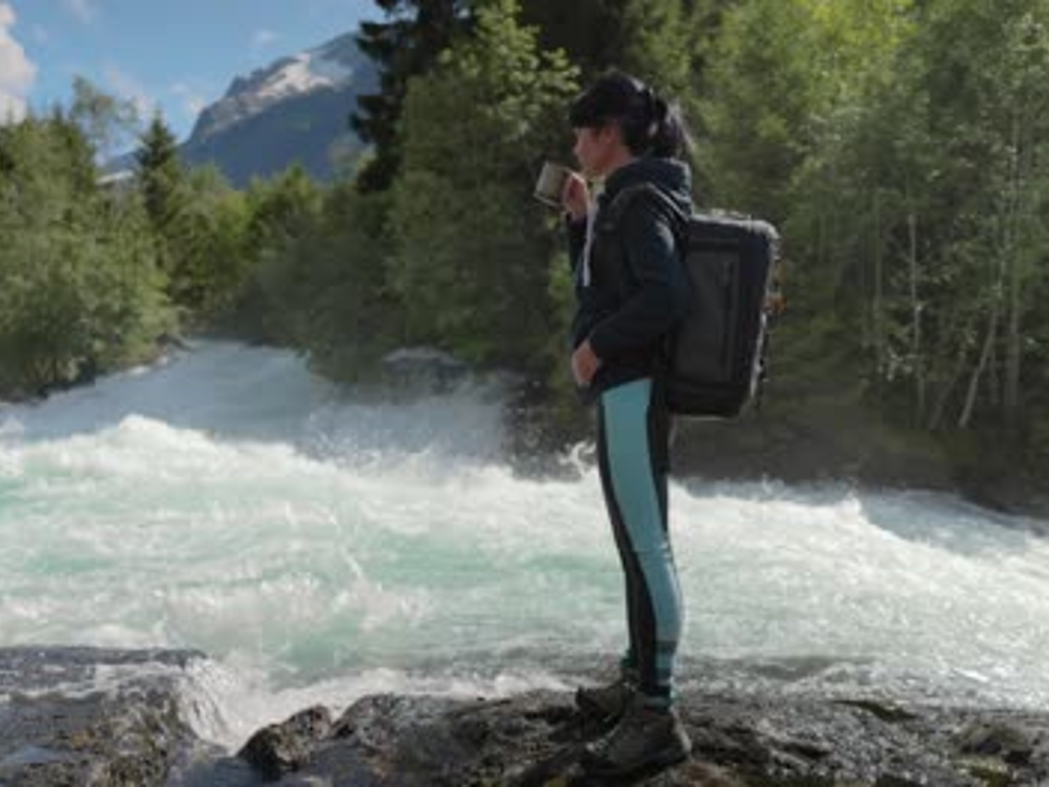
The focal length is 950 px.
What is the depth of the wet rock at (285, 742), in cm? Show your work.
Endpoints: (239, 758), (332, 713)
Actual size ≈ 39.9 cm
Size in pixels = √((332 - 239)² + (758 - 713)²) = 103 px
Depth = focal length × actual size / size in pixels = 950 × 39.9 / 103 = 368.0 cm
